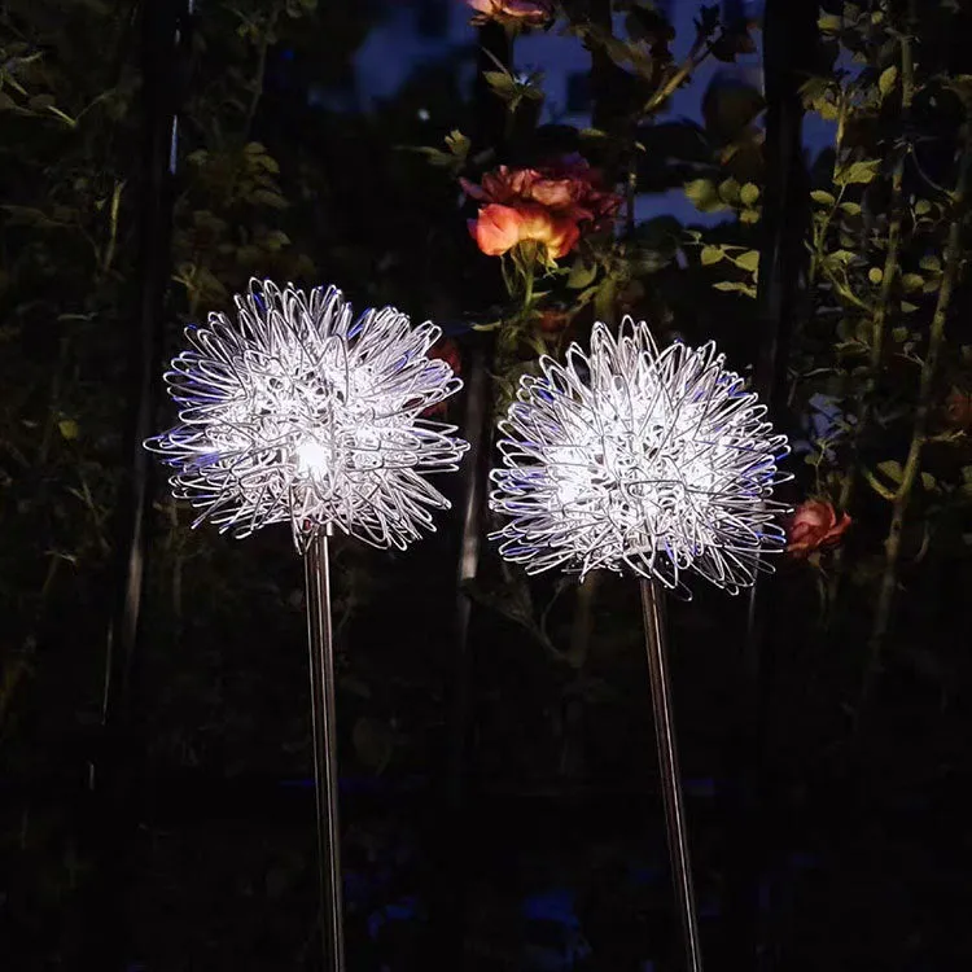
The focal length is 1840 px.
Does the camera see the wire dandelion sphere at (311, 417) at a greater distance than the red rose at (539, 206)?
no
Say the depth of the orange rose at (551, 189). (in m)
0.895 meters
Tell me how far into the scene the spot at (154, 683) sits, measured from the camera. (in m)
1.009 meters
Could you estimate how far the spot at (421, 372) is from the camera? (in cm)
78.7 centimeters
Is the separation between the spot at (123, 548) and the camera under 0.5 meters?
no
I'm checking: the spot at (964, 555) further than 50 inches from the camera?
no
